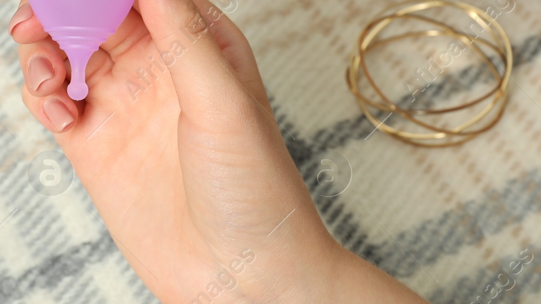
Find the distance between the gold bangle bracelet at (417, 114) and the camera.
0.443 meters
